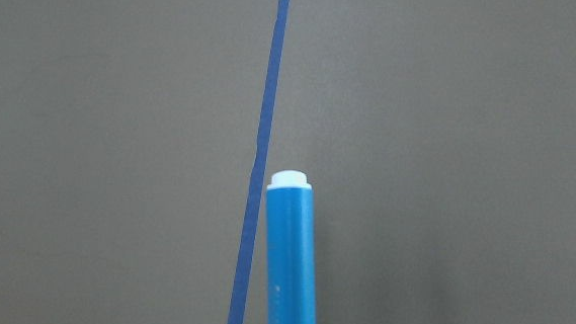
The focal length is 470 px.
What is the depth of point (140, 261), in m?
0.33
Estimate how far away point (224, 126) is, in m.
0.38
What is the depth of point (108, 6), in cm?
47.0
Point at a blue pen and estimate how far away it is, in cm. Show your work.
Position in the image: (289, 197)
Edge pixels: (269, 295), (314, 294)
Size in the image = √((314 − 269)² + (295 − 294)²) = 45 px
Actual size ≈ 1.5 cm
Distance = focal length × actual size / size in the image = 470 × 1.5 / 45 = 15.7 cm
